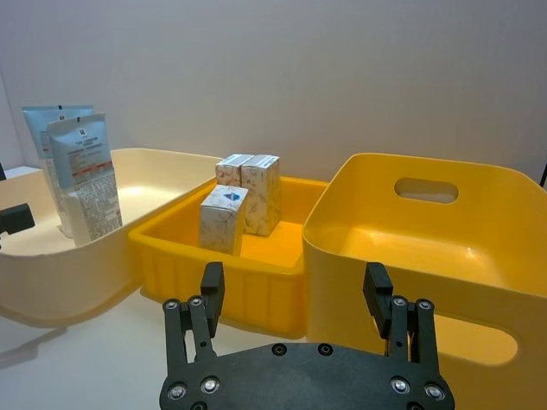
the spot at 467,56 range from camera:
39.0 cm
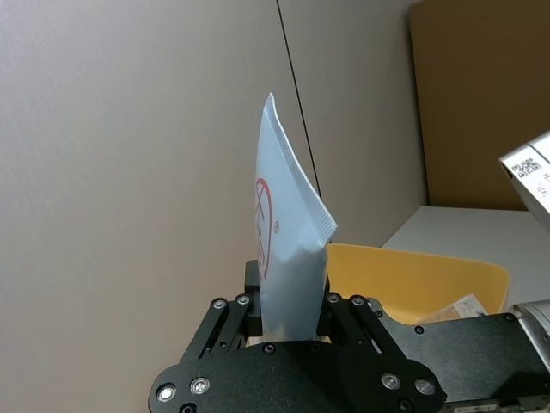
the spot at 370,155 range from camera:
74.4 cm
